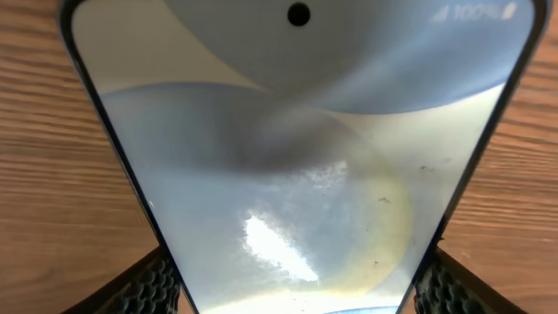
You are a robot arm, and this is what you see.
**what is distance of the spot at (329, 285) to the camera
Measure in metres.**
0.095 metres, roughly.

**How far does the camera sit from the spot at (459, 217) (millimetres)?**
About 146 millimetres from the camera.

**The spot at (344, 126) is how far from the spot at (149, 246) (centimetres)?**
Estimated: 13.4 centimetres.

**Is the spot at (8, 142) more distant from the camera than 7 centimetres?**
yes

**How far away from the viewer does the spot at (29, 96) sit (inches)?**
Roughly 3.9 inches from the viewpoint.

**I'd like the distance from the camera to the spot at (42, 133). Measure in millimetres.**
About 109 millimetres from the camera.

